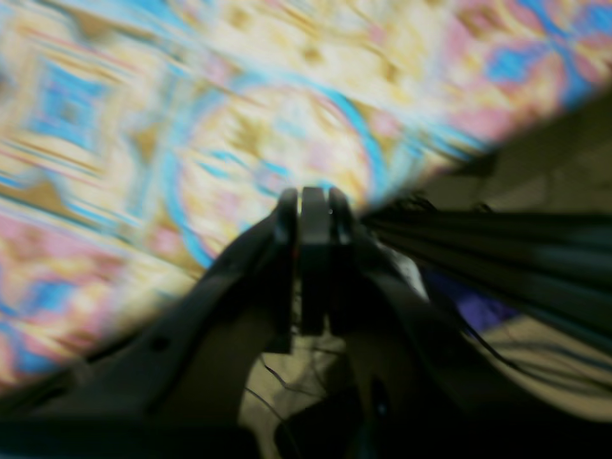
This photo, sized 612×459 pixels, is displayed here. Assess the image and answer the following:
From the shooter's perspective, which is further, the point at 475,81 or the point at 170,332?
the point at 475,81

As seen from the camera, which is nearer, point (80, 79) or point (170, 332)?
point (170, 332)

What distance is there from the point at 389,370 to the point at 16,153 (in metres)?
0.168

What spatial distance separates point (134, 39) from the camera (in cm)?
14.2

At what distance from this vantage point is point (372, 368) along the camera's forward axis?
0.079m

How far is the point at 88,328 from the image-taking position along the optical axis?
147 mm

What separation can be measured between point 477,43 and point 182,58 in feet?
0.392

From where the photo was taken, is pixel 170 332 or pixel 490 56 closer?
pixel 170 332

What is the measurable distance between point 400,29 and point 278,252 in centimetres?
10.8

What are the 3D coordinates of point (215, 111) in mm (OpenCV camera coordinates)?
(-37, -48, 143)

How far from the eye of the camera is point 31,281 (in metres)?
0.147

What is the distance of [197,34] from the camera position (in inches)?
5.58

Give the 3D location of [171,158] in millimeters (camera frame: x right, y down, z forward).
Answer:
(-55, -29, 143)

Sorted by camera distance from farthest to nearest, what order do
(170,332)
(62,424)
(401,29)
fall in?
(401,29), (170,332), (62,424)

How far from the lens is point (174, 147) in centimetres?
14.3

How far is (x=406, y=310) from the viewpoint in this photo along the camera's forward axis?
0.068 metres

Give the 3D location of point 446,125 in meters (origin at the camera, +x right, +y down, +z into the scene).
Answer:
(0.057, -0.042, 0.139)

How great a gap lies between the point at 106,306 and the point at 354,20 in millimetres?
156

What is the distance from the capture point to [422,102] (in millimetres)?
139

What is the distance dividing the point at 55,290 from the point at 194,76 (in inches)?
4.22

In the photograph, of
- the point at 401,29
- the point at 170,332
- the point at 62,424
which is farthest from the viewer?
the point at 401,29

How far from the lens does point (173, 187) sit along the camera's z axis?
0.144m

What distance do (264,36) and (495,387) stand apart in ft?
0.472
